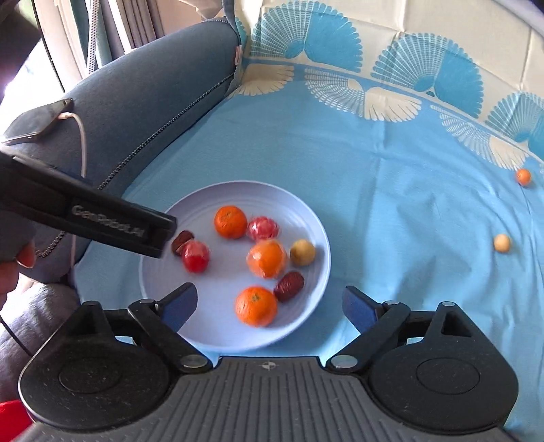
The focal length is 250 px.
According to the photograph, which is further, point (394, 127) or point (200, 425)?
point (394, 127)

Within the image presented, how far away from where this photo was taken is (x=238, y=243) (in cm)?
28.0

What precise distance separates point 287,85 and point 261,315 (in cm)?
49.7

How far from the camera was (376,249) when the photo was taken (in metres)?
0.269

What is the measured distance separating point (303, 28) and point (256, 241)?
1.629 ft

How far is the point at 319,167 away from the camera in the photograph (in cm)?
35.5

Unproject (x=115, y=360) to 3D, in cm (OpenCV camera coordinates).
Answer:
(-4.0, 3.5, 5.1)

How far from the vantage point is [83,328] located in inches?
2.66

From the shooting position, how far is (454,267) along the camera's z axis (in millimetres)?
246

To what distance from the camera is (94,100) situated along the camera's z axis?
266mm

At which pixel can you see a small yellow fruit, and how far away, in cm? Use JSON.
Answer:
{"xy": [302, 252], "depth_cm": 25.0}

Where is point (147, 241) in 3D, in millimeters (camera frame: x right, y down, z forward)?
(-68, 8, 129)

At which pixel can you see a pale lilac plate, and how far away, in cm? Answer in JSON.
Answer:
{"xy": [306, 218], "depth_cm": 27.7}

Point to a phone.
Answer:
(41, 122)

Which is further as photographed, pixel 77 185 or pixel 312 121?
pixel 312 121

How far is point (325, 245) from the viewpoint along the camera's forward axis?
0.252 meters

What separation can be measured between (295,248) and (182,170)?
209 mm

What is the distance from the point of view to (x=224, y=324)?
22.6 centimetres

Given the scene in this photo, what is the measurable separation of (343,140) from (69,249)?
1.426 feet

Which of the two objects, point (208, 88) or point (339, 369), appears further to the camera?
point (208, 88)
